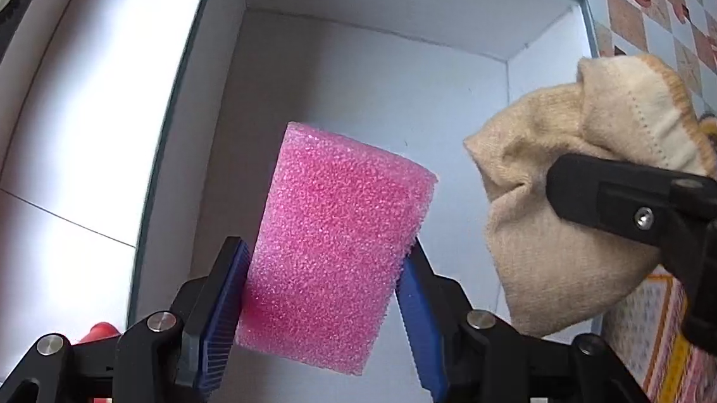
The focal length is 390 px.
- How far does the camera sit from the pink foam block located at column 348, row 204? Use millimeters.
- Approx. 102 millimeters.
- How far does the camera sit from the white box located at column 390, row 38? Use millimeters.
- Approx. 261 millimeters.
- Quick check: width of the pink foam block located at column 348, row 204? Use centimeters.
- Approx. 4 centimeters.
